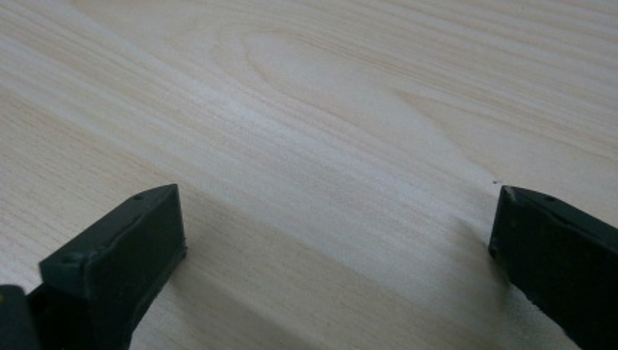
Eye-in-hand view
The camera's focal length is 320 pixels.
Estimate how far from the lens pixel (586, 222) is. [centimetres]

Roughly 6.3 centimetres from the viewpoint.

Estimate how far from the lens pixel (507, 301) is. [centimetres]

Roughly 9.2 centimetres from the viewpoint.

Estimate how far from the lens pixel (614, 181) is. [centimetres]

Roughly 10.9 centimetres from the viewpoint.

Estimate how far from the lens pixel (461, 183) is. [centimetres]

Roughly 10.9 centimetres from the viewpoint.

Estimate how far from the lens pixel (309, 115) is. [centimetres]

Roughly 12.1 centimetres from the viewpoint.

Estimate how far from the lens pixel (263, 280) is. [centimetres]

Roughly 9.4 centimetres from the viewpoint.

